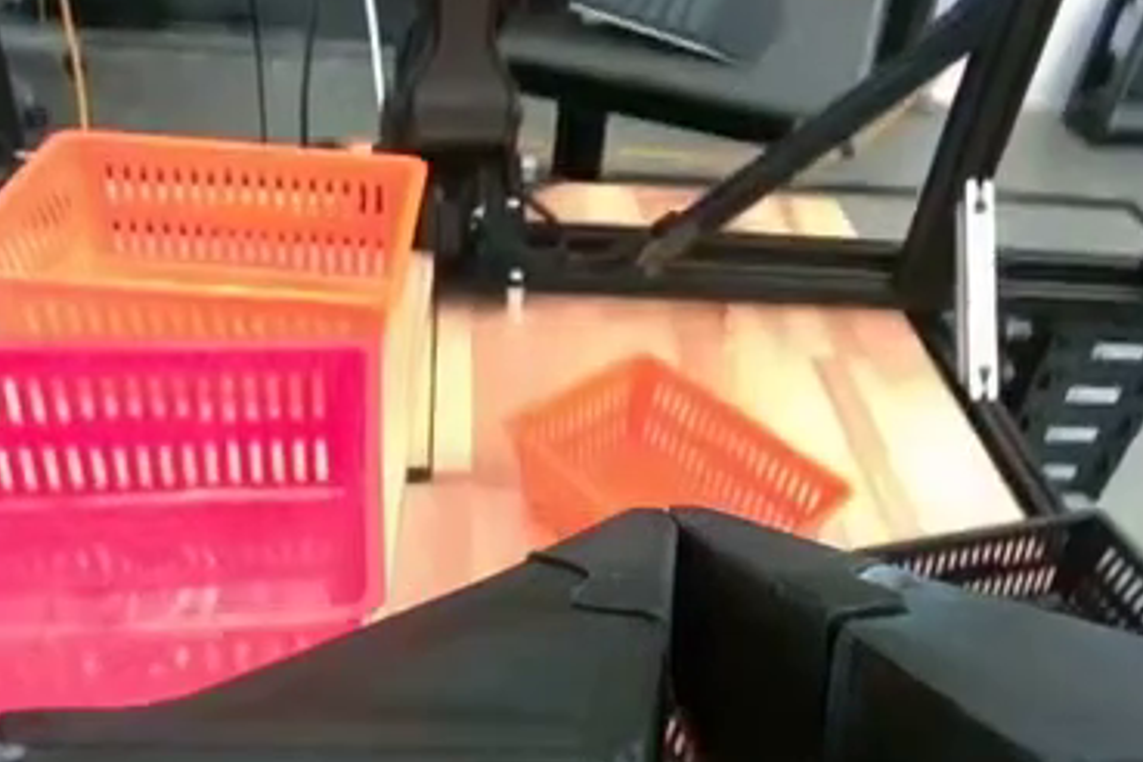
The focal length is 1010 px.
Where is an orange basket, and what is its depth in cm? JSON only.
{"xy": [636, 444], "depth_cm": 58.9}
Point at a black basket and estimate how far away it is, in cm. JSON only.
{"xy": [1060, 562], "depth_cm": 54.3}
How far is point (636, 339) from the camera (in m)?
0.726
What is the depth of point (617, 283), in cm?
76.5
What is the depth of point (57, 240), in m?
0.397
